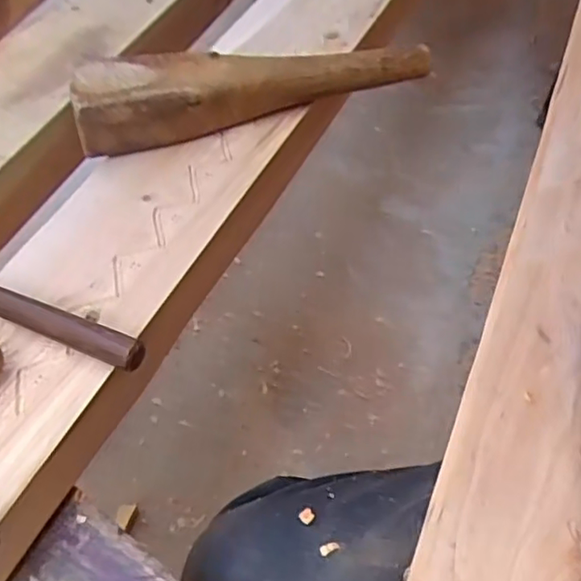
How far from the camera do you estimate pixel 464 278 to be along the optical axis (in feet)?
3.904

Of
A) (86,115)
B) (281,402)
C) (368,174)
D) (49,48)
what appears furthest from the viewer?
(368,174)

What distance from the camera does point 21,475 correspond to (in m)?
0.295

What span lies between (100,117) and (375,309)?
795 mm

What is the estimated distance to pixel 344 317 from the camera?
1110mm

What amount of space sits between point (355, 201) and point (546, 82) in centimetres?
92.2

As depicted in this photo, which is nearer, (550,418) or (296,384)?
(550,418)

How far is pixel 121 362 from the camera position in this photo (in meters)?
0.321

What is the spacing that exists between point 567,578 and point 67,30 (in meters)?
0.561

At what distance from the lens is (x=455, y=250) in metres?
1.232

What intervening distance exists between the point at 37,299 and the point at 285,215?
0.901m

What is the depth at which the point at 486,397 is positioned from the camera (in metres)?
0.332

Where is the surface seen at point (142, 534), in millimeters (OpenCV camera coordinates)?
(-210, 345, 852)

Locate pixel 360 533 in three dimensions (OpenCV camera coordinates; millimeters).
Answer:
(39, 137, 341)

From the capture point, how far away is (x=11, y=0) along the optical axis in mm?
613

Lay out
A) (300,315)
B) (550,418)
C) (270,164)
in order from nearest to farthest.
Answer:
1. (550,418)
2. (270,164)
3. (300,315)

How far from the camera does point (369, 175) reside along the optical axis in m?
1.327

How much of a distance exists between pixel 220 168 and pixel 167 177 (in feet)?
0.127

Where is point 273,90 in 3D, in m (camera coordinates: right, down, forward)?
(-0.013, -0.148, 0.446)

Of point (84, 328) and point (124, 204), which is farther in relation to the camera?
point (124, 204)

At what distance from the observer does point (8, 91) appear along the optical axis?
482mm

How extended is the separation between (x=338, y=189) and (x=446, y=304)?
1.117 ft

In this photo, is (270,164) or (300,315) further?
(300,315)
